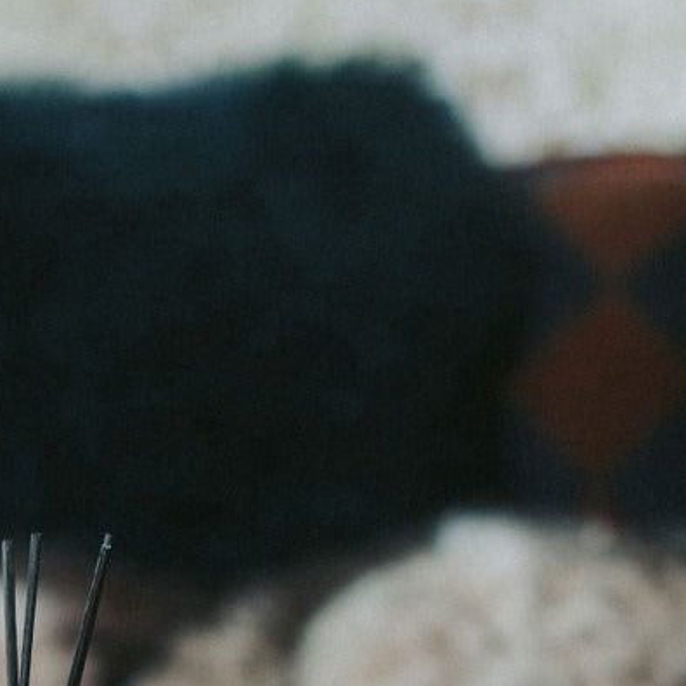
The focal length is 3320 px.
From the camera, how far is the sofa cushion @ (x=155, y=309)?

7.5 feet

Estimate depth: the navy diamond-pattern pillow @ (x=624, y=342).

7.7 feet

